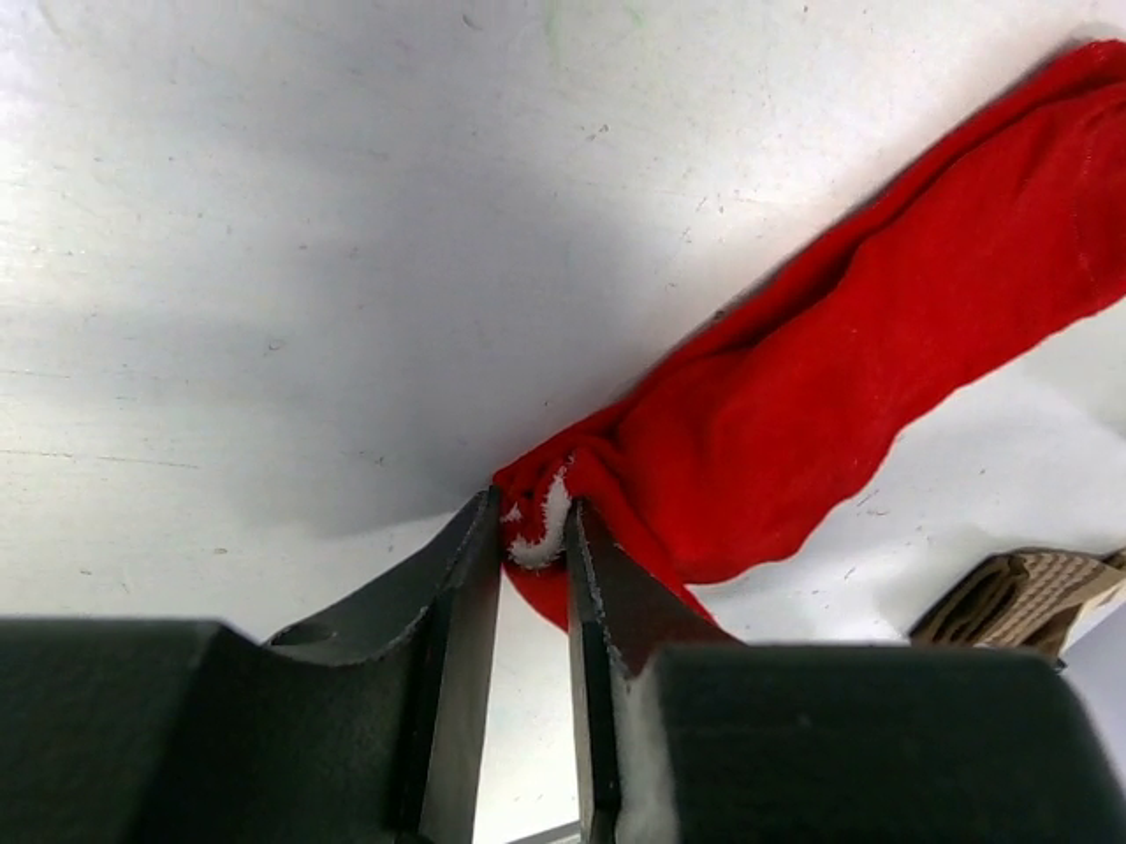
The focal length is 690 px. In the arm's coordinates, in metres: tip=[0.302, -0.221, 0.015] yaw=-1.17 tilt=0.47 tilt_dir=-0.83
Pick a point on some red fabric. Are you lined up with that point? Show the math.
Red fabric: at (991, 247)
Where the gripper would land: (533, 508)
Offset right in the picture ≈ 0.109 m
Offset up in the picture ≈ 0.042 m
Picture right, in the arm's axes = (cos(yaw), sin(yaw)) = (cos(-1.17), sin(-1.17)) = (0.390, -0.921)
Picture up, in the arm's axes = (-sin(yaw), cos(yaw)) = (0.921, 0.390)
Move = offset right * picture right + offset up * picture up = 0.109 * (0.390, -0.921) + 0.042 * (0.921, 0.390) = (0.081, -0.084) m
New position = tip + move = (0.302, -0.221) + (0.081, -0.084) = (0.383, -0.305) m
Length of the move = sqrt(0.081^2 + (-0.084)^2) = 0.117 m
Lined up (within 0.02 m)? 0.117 >= 0.02, so no
